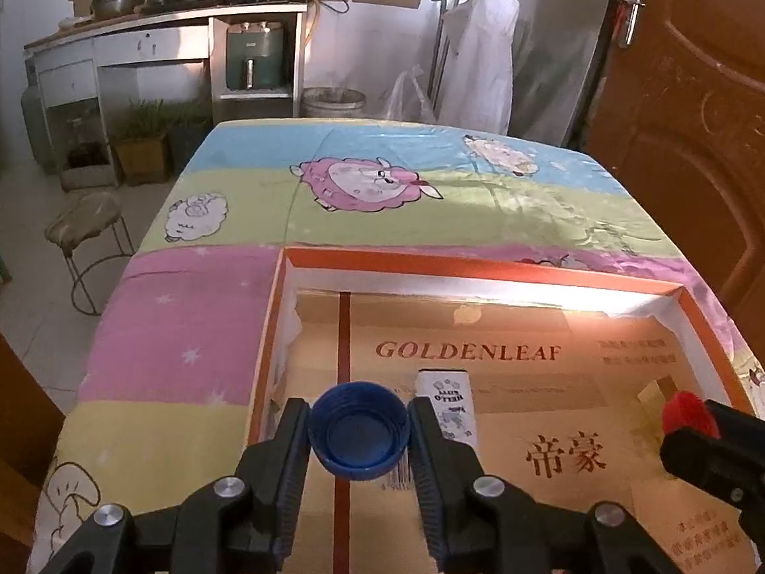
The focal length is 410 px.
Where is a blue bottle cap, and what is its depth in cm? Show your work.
Position in the image: (359, 422)
Endpoints: (358, 381), (358, 479)
Apparent size = 479 − 381 = 98 px
Real size ≈ 2.9 cm
Distance = focal length × real size / apparent size = 410 × 2.9 / 98 = 12.1 cm
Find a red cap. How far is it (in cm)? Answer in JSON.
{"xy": [686, 410], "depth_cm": 11.7}
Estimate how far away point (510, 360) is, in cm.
21.9
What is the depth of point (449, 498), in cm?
7.7
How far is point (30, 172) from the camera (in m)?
1.642
